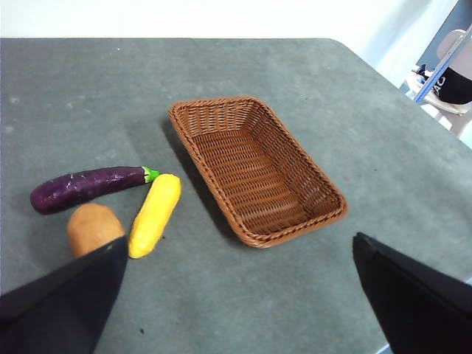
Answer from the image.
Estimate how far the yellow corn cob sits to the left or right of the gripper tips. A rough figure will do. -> The TCP must translate sideways to align with the yellow corn cob, by 11cm left.
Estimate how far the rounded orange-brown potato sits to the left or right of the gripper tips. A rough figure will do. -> The TCP must translate sideways to align with the rounded orange-brown potato, by 16cm left.
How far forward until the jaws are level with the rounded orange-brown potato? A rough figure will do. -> Measured along the approach axis, the fingertips are short of the rounded orange-brown potato by 21cm.
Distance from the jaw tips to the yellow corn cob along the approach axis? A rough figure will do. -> For the fingertips to be even with the yellow corn cob, the arm must advance 27cm.
